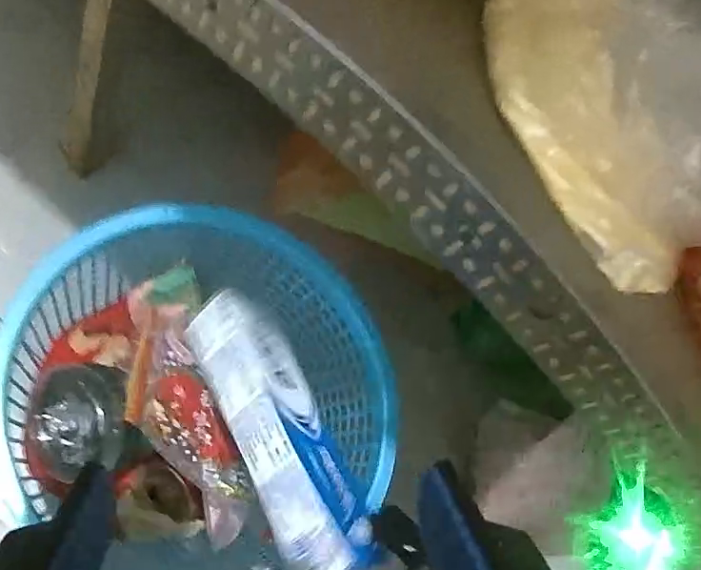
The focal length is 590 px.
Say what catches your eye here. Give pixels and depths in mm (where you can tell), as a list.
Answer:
- blue mesh basket [360, 359]
- perforated table [355, 92]: 250 mm

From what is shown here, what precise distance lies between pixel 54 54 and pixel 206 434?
1.558 feet

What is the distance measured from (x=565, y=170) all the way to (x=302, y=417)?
208 mm

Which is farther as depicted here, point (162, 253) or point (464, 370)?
point (464, 370)

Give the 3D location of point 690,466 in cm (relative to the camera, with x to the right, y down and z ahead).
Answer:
(20.0, 9.7, 28.6)

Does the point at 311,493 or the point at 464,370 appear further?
the point at 464,370

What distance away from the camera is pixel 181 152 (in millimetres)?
593

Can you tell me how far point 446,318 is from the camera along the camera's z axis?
2.258 feet

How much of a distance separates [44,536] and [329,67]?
0.220 metres

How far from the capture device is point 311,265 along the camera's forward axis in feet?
1.225

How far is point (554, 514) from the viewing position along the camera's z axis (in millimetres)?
529

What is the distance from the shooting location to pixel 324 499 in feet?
1.080

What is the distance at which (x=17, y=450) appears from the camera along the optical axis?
290 millimetres

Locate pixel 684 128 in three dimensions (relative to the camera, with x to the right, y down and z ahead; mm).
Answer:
(159, -75, 237)

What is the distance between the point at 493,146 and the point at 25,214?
442 millimetres

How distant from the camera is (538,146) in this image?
10.49 inches

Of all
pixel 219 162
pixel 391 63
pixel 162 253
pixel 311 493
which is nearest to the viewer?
pixel 391 63

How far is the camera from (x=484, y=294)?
0.934 feet
